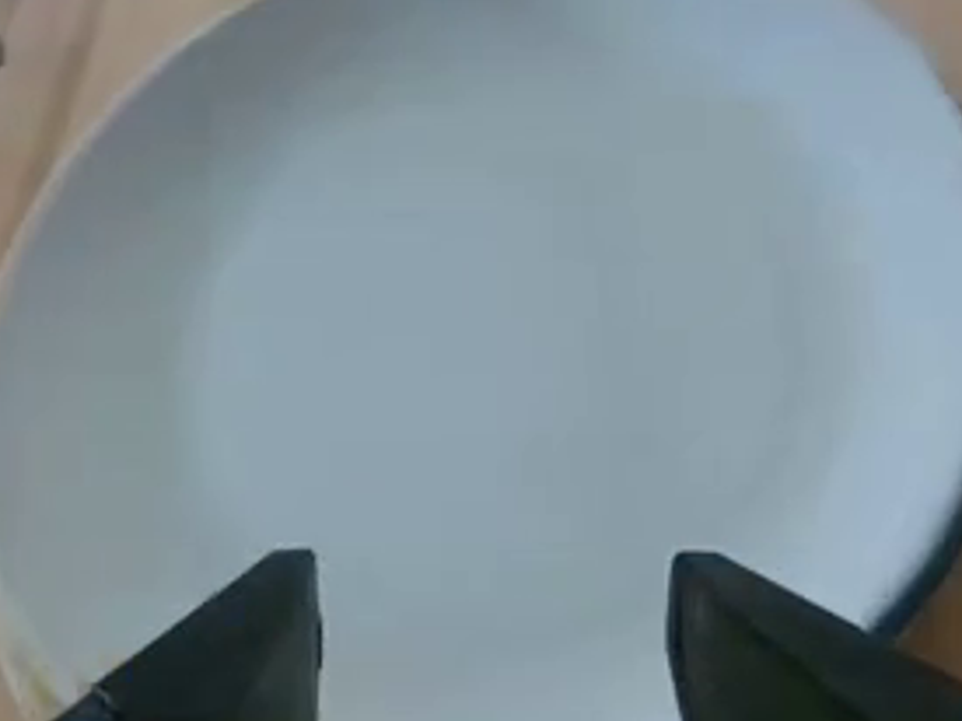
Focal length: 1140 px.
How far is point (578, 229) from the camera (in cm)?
22.9
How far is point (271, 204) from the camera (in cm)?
26.0
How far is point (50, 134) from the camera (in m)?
0.386
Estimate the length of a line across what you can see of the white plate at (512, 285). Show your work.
Actual size ≈ 18.6 cm
Edge pixels: (71, 694), (912, 43)
Size in the image = √((912 − 71)² + (694 − 43)²) = 1064 px
